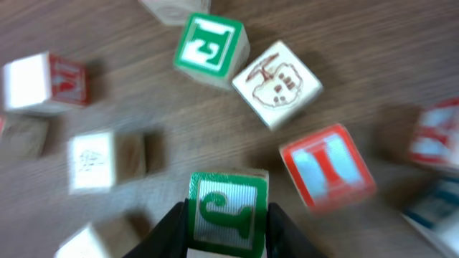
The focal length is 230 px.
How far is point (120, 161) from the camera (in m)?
0.132
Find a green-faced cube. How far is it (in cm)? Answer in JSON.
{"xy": [228, 193], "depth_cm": 8.3}
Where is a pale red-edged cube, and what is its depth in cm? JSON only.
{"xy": [434, 147], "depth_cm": 10.4}
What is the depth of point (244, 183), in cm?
8.3
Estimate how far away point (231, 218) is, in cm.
8.3
